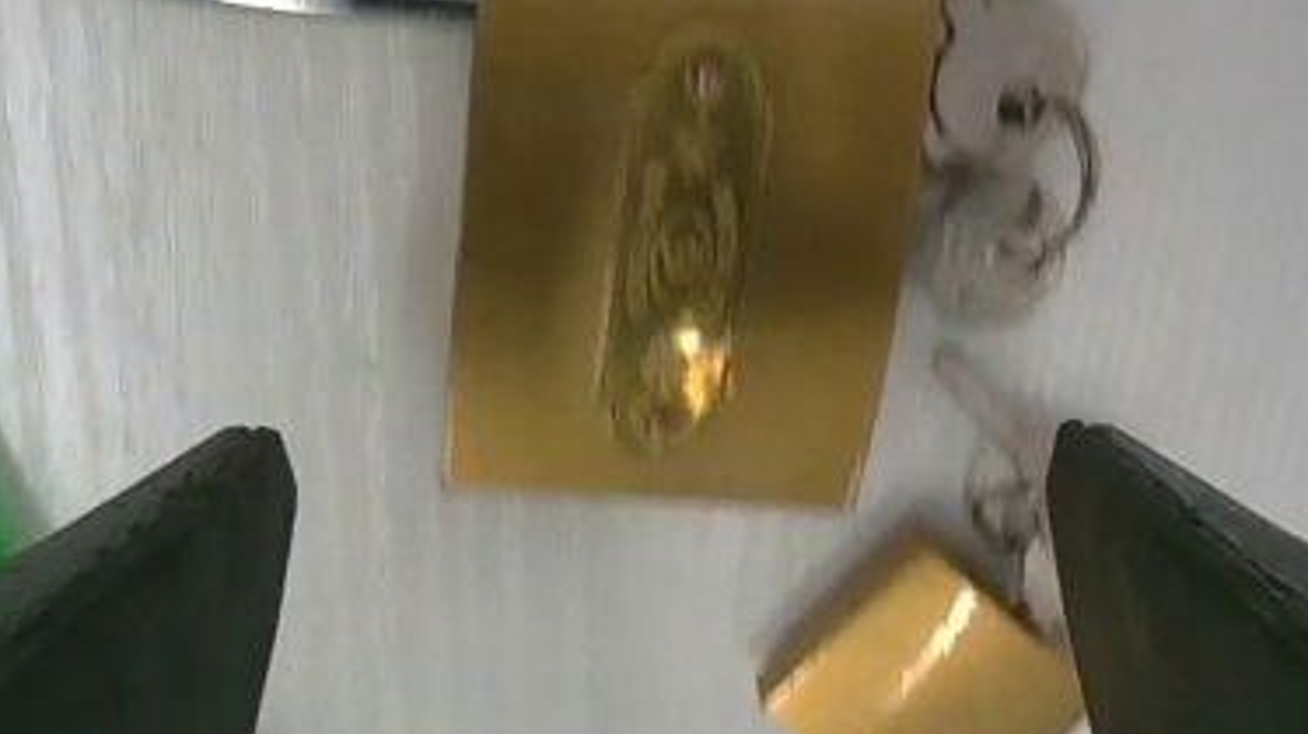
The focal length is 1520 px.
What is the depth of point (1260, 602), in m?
0.098
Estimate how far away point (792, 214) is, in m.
0.173
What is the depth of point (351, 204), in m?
0.180
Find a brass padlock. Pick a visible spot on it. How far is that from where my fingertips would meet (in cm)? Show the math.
Where the fingertips would meet: at (669, 455), depth ≈ 15.0 cm
Brass padlock: at (697, 106), depth ≈ 16.7 cm
Forward = object depth - fingertip depth = 16.7 - 15.0 = 1.7 cm
Right of the fingertips ≈ 0.3 cm
Down from the fingertips ≈ -3.6 cm
Distance = √(forward² + right² + down²) = √(1.7² + 0.3² + (-3.6)²) = 4.0 cm
